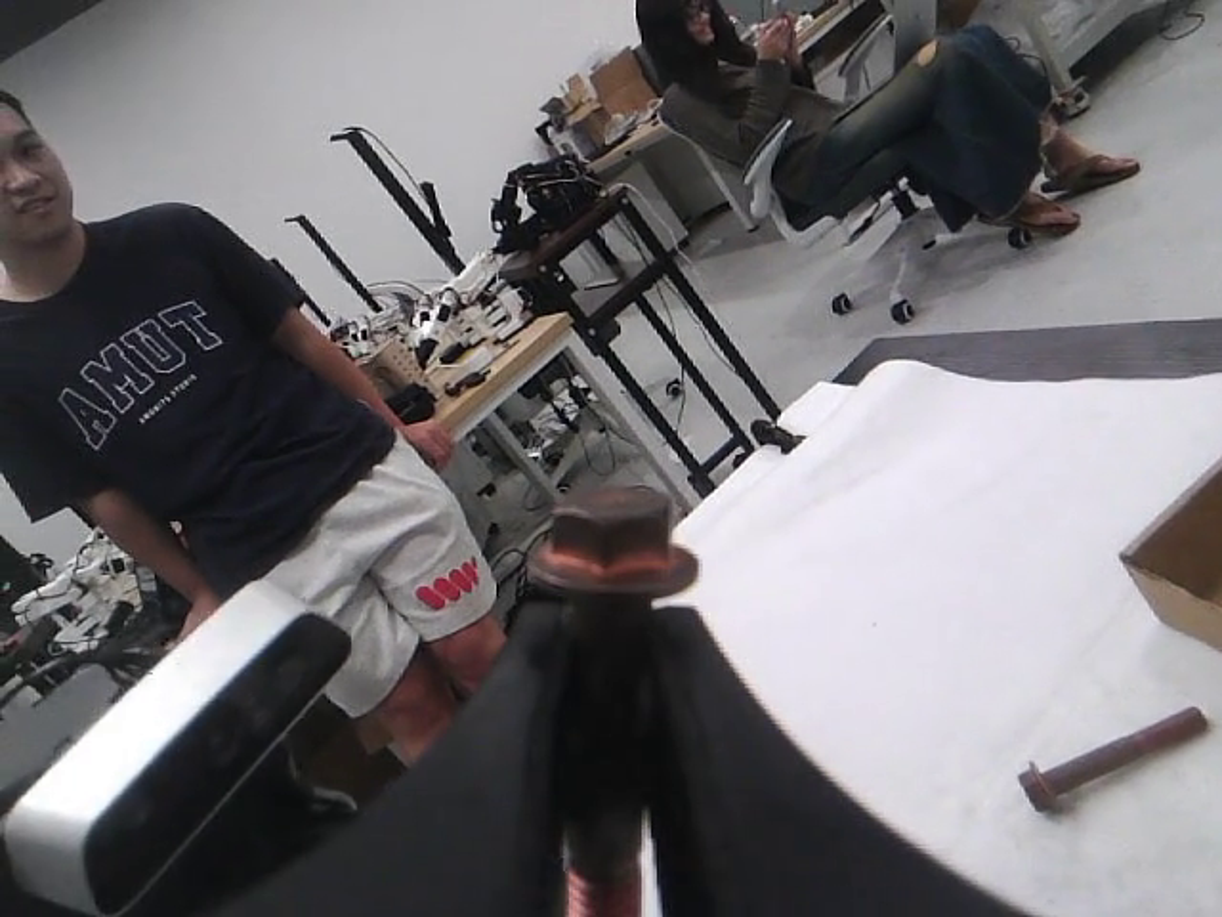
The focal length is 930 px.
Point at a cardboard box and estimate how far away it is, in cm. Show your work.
Position in the image: (625, 94)
Endpoints: (607, 61), (635, 111)
Apparent size = √((635 − 607)² + (111 − 61)²) = 57 px
Actual size ≈ 25.6 cm
Depth = focal length × actual size ÷ apparent size = 930 × 25.6 ÷ 57 = 417.7 cm
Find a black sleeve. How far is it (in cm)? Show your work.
Position in the image: (256, 287)
Endpoints: (220, 281), (253, 249)
Apparent size = √((253 − 220)² + (281 − 249)²) = 46 px
Actual size ≈ 7.8 cm
Depth = focal length × actual size ÷ apparent size = 930 × 7.8 ÷ 46 = 157.7 cm
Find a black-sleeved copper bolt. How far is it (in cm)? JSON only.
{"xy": [1045, 788], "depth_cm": 37.8}
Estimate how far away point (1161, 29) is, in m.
3.262
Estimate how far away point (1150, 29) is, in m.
3.334
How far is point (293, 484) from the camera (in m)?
1.425
